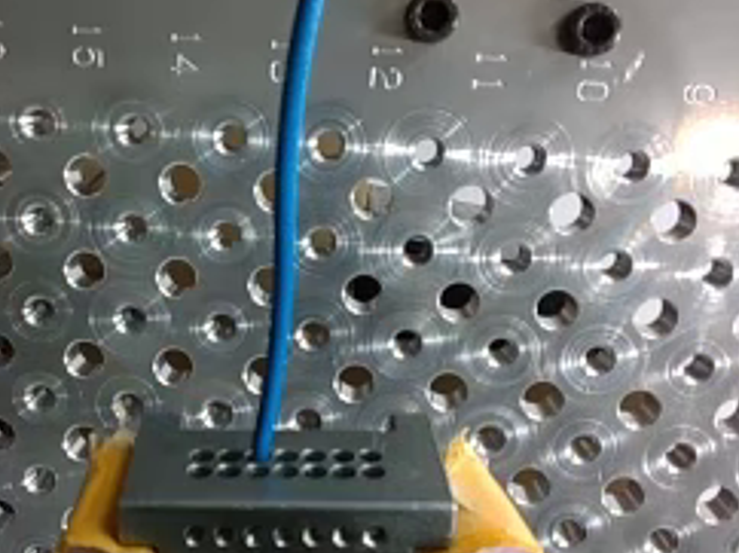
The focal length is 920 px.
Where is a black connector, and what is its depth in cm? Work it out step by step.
Location: (590, 29)
Opposite edges: (557, 30), (621, 30)
Apparent size = 621 - 557 = 64 px
Real size ≈ 1.2 cm
Depth = focal length · real size / apparent size = 920 · 1.2 / 64 = 17.2 cm
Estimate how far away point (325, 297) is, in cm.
19.5
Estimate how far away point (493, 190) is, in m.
0.186
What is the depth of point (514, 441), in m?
0.200
